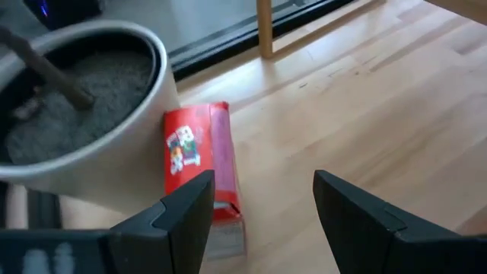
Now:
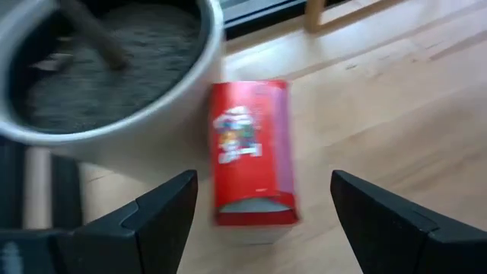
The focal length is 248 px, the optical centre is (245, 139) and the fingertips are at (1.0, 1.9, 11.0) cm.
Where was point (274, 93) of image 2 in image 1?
[214, 113]
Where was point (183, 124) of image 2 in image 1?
[143, 149]
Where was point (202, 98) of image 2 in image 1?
[156, 125]
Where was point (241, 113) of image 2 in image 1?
[186, 131]
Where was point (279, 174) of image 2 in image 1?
[219, 177]
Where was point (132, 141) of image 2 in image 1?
[100, 168]
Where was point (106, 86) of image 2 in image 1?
[74, 125]
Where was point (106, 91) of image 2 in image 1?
[74, 129]
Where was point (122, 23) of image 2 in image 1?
[86, 71]
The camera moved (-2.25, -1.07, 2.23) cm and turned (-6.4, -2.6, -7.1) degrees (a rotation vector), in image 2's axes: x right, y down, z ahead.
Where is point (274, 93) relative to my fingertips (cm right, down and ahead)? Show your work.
In image 1: (214, 113)
Lens distortion: small
Corrected for the turn = (214, 113) rotated by (6.4, 2.6, 7.1) degrees = (230, 82)
Parallax in x = 230 - 274 = -44 px
Pixels from centre = 230 - 245 = -15 px
Depth = (focal length × move right - pixels from centre × move ahead) / parallax = (248 × (-2.25) - (-15) × 2.23) / (-44) = (-558 - (-33.45)) / (-44) = -524.55 / (-44) = 11.9 cm
Right of the camera = (x - centre x) × depth / focal length = (274 - 245) × 11.9 / 248 = 1.4 cm
Down from the camera = (y - centre y) × depth / focal length = (93 - 139) × 11.9 / 248 = -2.2 cm
Offset = (right, down, depth) - fingertips = (1.4, -2.2, 11.9) - (1.0, 1.9, 11.0) = (0.4, -4.1, 0.9) cm
Would closing now pinch that exact spot? no
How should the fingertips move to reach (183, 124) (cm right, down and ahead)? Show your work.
In image 1: (143, 149)
Lens distortion: small
Corrected for the turn = (143, 149) rotated by (6.4, 2.6, 7.1) degrees = (157, 110)
Parallax in x = 157 - 183 = -26 px
Pixels from centre = 157 - 245 = -88 px
Depth = (focal length × move right - pixels from centre × move ahead) / parallax = (248 × (-2.25) - (-88) × 2.23) / (-26) = (-558 - (-196.24)) / (-26) = -361.76 / (-26) = 13.9 cm
Right of the camera = (x - centre x) × depth / focal length = (183 - 245) × 13.9 / 248 = -3.5 cm
Down from the camera = (y - centre y) × depth / focal length = (124 - 139) × 13.9 / 248 = -0.8 cm
Offset = (right, down, depth) - fingertips = (-3.5, -0.8, 13.9) - (1.0, 1.9, 11.0) = (-4.5, -2.7, 2.9) cm
Would closing now pinch that exact spot? no
